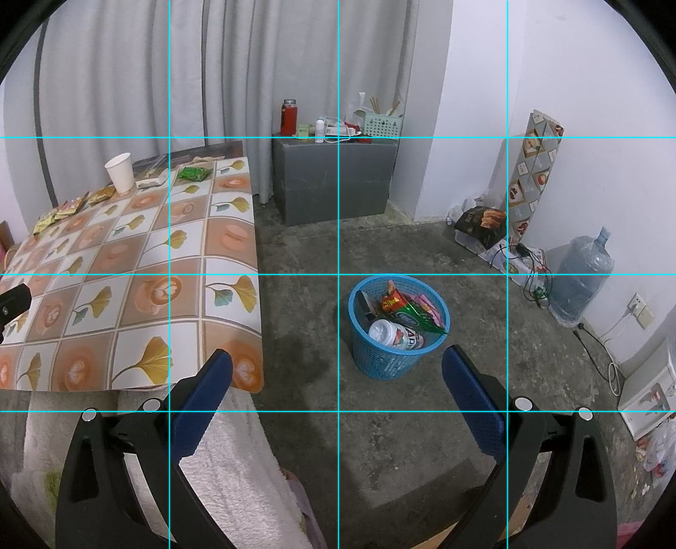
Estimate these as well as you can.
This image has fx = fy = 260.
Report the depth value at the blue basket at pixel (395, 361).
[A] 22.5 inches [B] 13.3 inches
[A]
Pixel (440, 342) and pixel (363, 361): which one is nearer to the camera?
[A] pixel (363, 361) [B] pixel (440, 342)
[B]
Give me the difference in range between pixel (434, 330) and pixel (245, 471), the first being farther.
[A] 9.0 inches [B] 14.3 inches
[B]
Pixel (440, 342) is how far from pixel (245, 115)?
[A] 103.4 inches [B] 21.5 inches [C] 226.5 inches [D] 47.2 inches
[D]
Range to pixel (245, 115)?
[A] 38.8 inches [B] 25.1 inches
[A]
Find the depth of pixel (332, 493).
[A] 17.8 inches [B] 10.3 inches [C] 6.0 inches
[A]
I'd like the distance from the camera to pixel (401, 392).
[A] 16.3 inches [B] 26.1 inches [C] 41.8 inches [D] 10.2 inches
[B]
